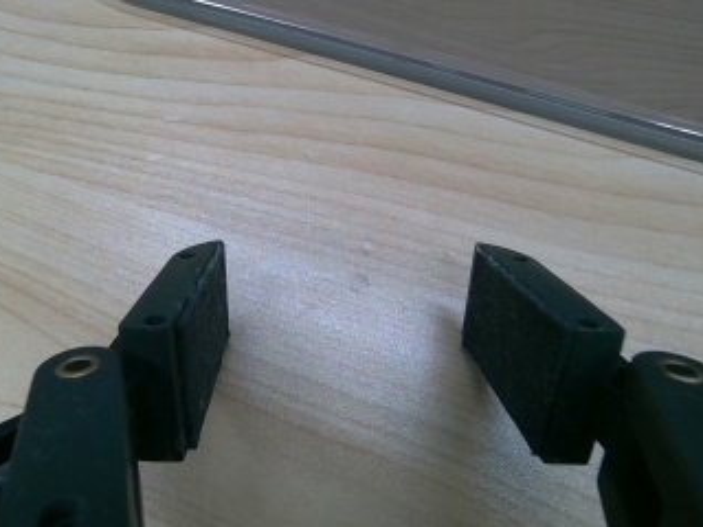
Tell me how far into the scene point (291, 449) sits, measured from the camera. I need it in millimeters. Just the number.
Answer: 95
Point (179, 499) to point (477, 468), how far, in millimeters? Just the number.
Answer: 58
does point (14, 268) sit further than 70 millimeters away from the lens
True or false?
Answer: true
